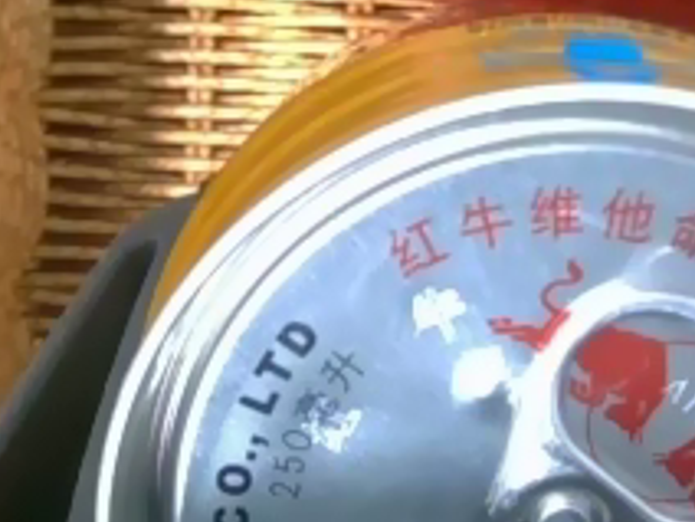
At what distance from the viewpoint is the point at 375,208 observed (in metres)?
0.073

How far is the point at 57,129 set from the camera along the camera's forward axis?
0.214 metres

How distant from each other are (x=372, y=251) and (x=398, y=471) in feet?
0.052

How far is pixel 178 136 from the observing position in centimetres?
21.3

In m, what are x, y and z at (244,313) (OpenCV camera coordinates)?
(-0.007, 0.004, 0.074)

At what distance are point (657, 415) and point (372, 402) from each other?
20 millimetres

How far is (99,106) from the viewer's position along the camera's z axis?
8.43 inches

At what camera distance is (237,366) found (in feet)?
0.246

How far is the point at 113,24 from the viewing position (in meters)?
0.215

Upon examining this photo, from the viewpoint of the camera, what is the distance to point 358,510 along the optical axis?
7.6 centimetres

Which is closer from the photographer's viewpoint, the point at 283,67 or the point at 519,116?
the point at 519,116

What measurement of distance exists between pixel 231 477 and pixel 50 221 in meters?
0.147

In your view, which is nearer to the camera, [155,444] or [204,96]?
[155,444]

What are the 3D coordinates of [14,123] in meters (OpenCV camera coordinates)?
(-0.060, -0.025, 0.197)

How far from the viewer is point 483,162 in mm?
72

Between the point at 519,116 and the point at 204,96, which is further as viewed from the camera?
the point at 204,96

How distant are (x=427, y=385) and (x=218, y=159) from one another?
14.6 cm

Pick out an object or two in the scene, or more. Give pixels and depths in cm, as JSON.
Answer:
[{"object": "gold drink can", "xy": [581, 503], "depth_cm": 7.3}]
